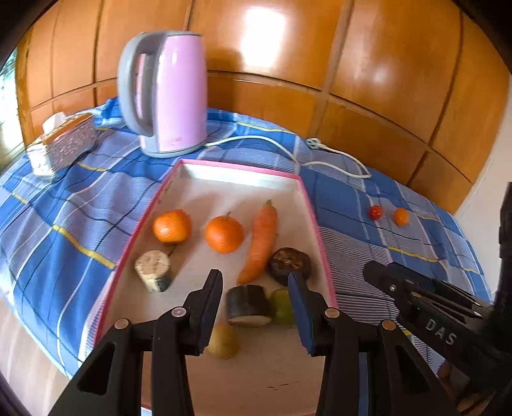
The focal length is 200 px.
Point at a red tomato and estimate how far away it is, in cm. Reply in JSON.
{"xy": [376, 211], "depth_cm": 30.5}
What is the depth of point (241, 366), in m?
0.124
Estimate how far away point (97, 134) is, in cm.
33.9
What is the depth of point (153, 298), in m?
0.150
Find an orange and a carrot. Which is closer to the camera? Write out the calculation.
Orange: at (173, 226), depth ≈ 17.7 cm
Carrot: at (265, 220), depth ≈ 21.1 cm
Comparison: 17.7 < 21.1
Closer: orange
